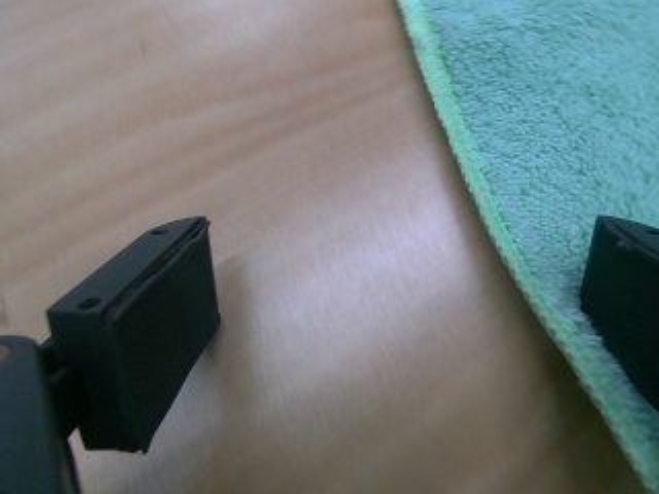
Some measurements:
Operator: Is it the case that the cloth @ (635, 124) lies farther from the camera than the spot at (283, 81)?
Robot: no
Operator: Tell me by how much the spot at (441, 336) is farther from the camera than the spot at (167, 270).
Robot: 2.4 cm
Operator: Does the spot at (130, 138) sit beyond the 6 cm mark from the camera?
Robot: yes
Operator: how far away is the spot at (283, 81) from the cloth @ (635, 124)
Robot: 9.1 cm
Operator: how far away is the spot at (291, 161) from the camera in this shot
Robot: 11.7 cm
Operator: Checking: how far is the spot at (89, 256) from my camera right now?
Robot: 11.2 cm
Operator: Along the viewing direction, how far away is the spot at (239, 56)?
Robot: 13.0 cm
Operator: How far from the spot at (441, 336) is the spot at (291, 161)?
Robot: 5.8 cm
